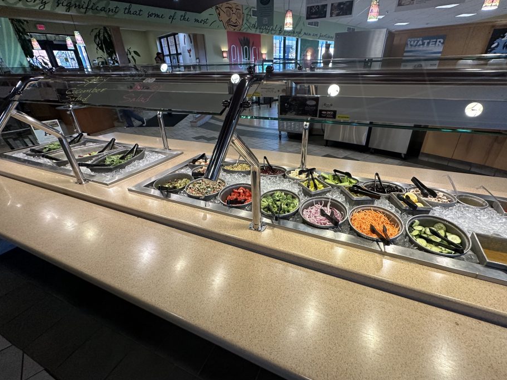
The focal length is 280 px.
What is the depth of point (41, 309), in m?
1.464
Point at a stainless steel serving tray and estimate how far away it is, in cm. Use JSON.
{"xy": [88, 175], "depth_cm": 134.3}
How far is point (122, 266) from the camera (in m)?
0.900
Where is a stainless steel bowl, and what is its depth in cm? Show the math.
Pixel: (449, 230)
Endpoints: (406, 223), (472, 243)
Apparent size = √((472 − 406)² + (243 − 223)²) = 69 px
Real size ≈ 23.3 cm
Depth = focal length × real size ÷ apparent size = 280 × 23.3 ÷ 69 = 94.6 cm
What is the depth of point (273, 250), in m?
0.904
